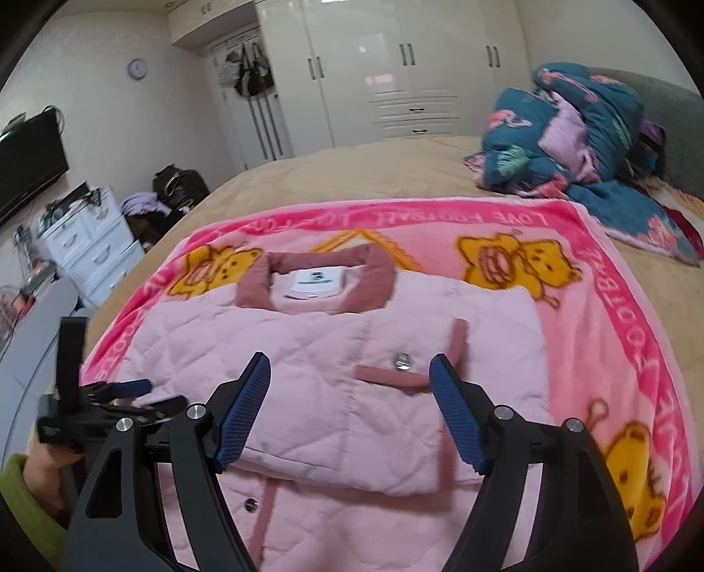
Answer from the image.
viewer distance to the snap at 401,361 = 21.4 centimetres
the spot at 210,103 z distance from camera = 235.0 centimetres
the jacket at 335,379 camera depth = 21.7 centimetres
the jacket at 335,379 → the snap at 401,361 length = 5.7 centimetres
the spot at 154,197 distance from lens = 141.7 centimetres
